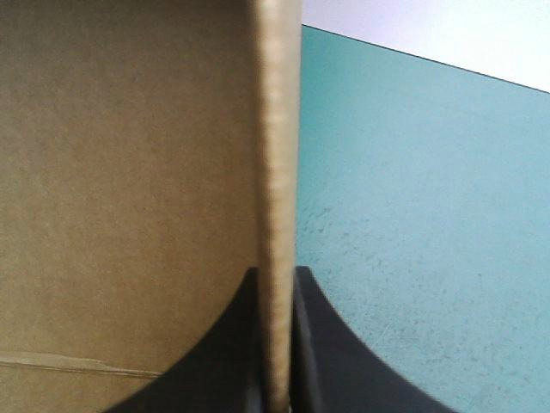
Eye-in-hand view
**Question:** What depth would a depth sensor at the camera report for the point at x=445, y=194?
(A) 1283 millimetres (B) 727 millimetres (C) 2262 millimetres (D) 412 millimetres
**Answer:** (D) 412 millimetres

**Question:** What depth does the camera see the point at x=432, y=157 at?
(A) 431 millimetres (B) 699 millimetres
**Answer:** (A) 431 millimetres

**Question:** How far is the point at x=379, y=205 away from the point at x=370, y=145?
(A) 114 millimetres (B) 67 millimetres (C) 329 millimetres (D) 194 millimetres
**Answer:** (B) 67 millimetres

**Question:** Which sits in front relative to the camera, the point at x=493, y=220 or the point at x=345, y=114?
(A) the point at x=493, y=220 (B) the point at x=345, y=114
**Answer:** (A) the point at x=493, y=220

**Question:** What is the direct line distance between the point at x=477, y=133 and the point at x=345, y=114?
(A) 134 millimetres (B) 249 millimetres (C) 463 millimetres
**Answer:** (A) 134 millimetres

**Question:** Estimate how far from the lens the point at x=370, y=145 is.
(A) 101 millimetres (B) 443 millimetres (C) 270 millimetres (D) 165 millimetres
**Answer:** (B) 443 millimetres

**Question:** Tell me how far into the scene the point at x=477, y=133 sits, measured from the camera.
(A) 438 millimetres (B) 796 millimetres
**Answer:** (A) 438 millimetres

